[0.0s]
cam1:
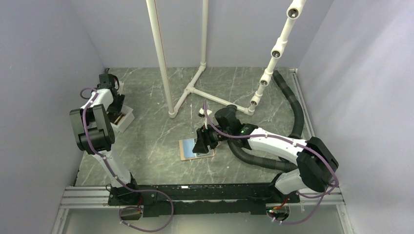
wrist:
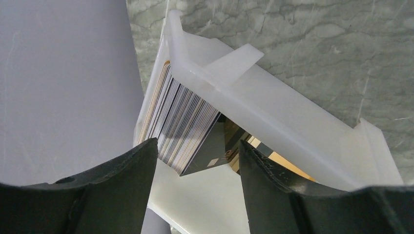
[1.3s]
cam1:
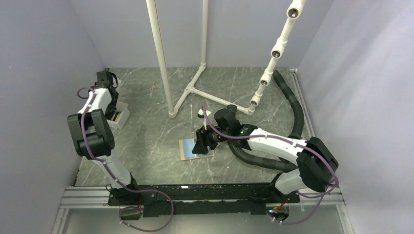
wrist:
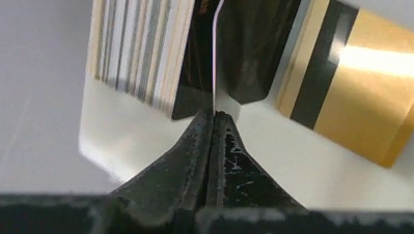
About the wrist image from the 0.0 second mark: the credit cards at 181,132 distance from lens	15.1 cm
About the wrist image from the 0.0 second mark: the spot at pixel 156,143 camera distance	14.3 cm
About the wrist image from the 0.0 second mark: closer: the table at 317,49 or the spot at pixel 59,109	the table at 317,49
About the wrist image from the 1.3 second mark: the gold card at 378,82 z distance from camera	18.6 cm
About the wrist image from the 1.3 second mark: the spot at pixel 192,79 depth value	17.6 cm
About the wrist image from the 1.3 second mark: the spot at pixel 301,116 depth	21.5 cm
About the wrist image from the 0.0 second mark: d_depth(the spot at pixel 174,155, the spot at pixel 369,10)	5.0 cm
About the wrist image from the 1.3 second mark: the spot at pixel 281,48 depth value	20.1 cm
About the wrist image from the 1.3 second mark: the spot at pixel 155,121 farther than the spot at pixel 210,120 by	5.5 cm
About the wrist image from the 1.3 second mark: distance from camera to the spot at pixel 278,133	22.2 cm
